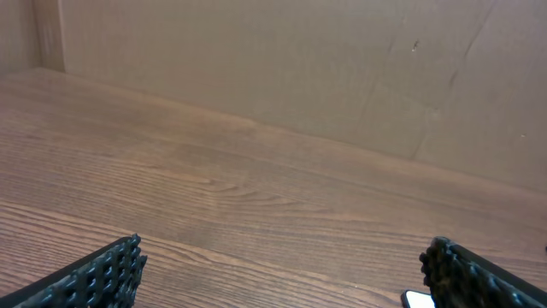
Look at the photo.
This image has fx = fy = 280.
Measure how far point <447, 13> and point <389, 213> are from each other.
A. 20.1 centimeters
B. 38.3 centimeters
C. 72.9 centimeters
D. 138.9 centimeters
B.
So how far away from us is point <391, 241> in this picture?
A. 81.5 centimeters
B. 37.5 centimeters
B.
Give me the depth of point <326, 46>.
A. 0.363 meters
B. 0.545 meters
B.
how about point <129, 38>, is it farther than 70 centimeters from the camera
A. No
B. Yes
A.
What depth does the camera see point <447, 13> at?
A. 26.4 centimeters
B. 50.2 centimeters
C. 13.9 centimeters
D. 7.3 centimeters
B.
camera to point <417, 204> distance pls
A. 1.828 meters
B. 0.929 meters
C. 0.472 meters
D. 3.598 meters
C.
